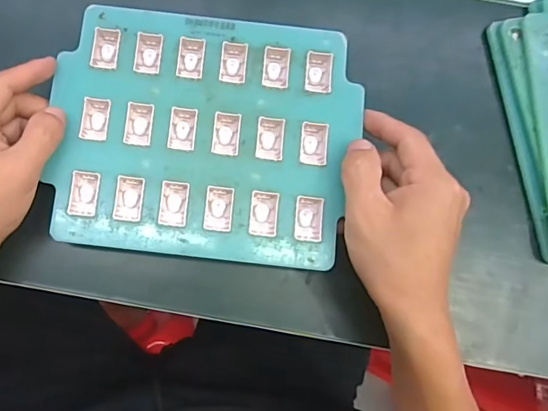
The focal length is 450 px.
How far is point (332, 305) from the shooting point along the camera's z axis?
1.153 feet

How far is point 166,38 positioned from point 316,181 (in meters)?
0.152

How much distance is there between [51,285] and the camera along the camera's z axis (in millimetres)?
319

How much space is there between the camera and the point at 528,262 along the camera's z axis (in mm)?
394

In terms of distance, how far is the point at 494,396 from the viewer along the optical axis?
2.275 ft

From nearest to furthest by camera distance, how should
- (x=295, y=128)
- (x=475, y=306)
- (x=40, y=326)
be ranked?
(x=295, y=128) → (x=475, y=306) → (x=40, y=326)

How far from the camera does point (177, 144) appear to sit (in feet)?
1.078

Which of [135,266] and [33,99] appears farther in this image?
[135,266]

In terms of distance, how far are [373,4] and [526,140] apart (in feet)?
0.534

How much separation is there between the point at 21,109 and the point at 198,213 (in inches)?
5.81

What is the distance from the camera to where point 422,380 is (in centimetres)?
31.3

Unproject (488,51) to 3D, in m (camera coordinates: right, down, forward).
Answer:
(0.170, -0.128, 0.410)

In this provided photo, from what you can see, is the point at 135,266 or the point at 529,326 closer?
the point at 135,266

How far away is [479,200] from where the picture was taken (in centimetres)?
39.1

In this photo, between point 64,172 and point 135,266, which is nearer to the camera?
point 64,172

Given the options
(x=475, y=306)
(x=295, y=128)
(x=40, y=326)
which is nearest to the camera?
(x=295, y=128)

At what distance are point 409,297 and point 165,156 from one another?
0.600 feet

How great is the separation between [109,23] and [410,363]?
12.44 inches

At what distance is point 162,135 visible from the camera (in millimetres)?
317

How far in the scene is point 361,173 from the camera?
315 millimetres

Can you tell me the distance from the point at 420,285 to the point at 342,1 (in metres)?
0.245

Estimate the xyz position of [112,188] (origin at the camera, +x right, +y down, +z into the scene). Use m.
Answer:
(-0.115, -0.012, 0.304)

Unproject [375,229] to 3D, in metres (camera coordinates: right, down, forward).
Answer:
(0.061, 0.014, 0.305)
